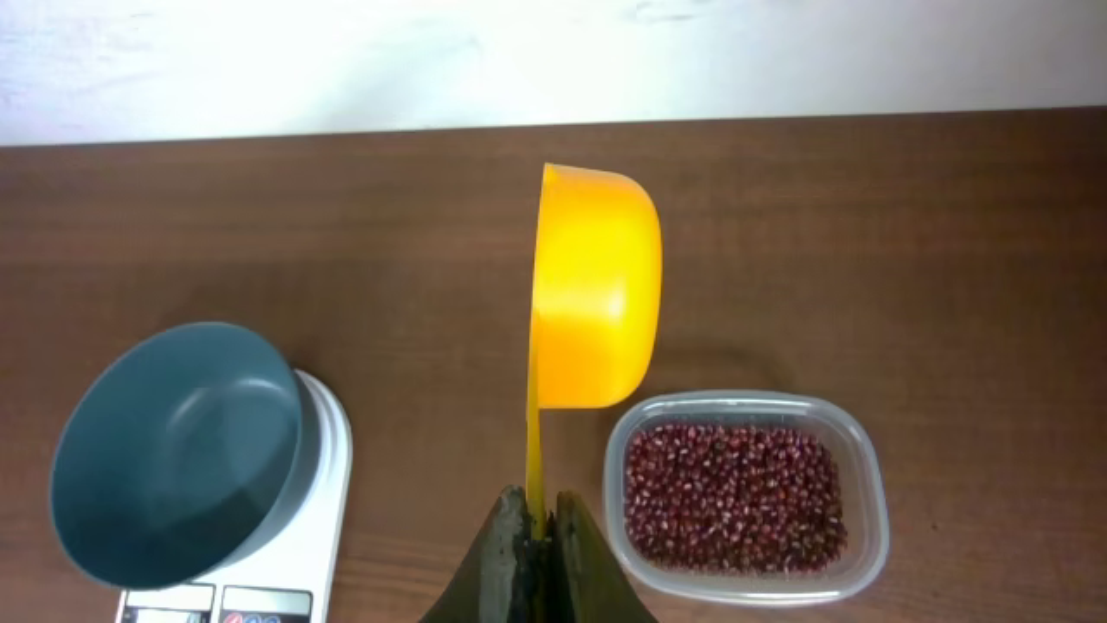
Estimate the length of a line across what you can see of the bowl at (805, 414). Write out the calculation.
Real size ≈ 16.1 cm
Edge pixels: (604, 499), (884, 499)
Size in pixels = 884 - 604 = 280 px
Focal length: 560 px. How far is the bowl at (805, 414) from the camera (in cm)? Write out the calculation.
Distance = focal length × real size / size in pixels = 560 × 16.1 / 280 = 32.2 cm
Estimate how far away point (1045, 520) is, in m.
0.37
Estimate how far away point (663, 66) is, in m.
0.49
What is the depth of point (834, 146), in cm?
51.3
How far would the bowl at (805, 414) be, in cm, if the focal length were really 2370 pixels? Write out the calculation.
Distance = focal length × real size / size in pixels = 2370 × 16.1 / 280 = 136.3 cm
